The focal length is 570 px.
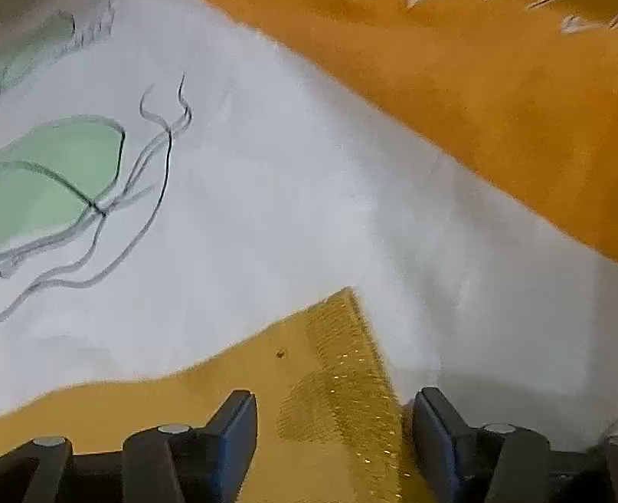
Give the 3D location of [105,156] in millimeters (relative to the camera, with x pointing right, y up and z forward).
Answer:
(-110, 52, 291)

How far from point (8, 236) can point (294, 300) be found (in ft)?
0.589

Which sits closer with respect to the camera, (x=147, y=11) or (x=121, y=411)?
(x=121, y=411)

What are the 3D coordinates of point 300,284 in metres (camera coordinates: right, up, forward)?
(-0.003, -0.011, 0.195)

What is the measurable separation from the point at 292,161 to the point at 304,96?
4.6cm

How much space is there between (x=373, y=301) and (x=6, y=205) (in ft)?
0.769

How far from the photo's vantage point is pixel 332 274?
0.632 ft

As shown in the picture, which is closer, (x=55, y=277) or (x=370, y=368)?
(x=370, y=368)

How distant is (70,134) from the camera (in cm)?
32.5

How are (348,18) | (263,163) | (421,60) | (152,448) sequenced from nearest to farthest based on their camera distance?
1. (152,448)
2. (421,60)
3. (263,163)
4. (348,18)

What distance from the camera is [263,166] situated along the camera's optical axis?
0.244 metres

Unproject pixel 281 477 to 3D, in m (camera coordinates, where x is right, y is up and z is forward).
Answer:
(-0.008, -0.063, 0.151)

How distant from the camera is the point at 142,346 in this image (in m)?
0.200

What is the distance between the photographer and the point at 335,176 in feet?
0.731

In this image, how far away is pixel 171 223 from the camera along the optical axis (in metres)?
0.240

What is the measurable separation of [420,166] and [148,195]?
0.424 ft

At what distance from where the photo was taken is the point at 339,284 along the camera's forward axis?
0.189 m

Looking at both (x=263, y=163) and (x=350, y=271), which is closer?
(x=350, y=271)

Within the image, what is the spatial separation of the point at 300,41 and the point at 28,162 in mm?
179

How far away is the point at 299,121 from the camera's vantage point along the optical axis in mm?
254

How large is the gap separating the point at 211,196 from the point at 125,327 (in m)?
0.068

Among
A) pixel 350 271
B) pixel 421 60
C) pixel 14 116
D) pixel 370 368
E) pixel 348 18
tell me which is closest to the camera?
pixel 370 368

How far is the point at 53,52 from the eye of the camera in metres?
0.446
